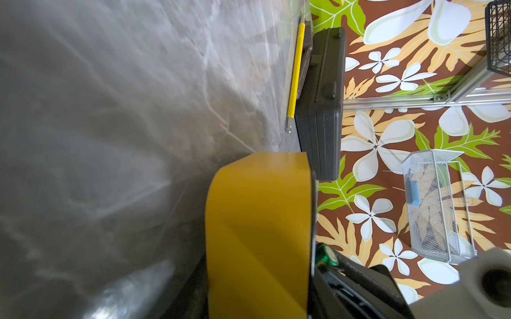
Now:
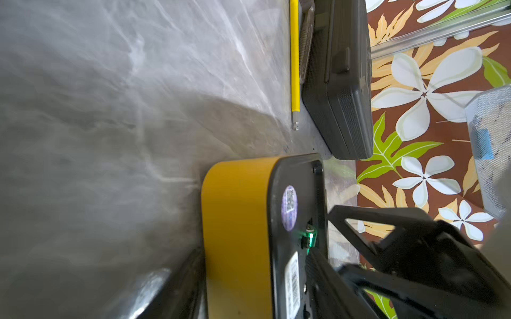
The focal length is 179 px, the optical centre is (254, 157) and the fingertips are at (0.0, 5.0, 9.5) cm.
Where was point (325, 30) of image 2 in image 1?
[318, 66]
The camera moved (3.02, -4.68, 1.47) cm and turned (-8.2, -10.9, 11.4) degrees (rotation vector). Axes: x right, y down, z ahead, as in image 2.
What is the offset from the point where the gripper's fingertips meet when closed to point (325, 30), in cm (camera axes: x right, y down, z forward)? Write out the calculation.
Match in image 1: (318, 66)
Lens distortion: small
Corrected for the turn = (318, 66) rotated by (8.2, 10.9, -11.4) degrees = (342, 4)
Disparity in y = 4 - 30 = -26 px
Pixels from centre = 4 - 157 = -153 px
Depth = (focal length · move down - pixels from centre · move ahead) / disparity = (179 · (-4.68) - (-153) · 1.47) / (-26) = (-837.72 - (-224.91)) / (-26) = -612.81 / (-26) = 23.6 cm
Right of the camera ≈ 9.4 cm
Down from the camera ≈ -15.7 cm
Offset = (right, down, depth) - fingertips = (9.4, -15.7, 23.6) - (0.0, 5.0, 9.5) = (9.4, -20.7, 14.1) cm
Between the fingers? no
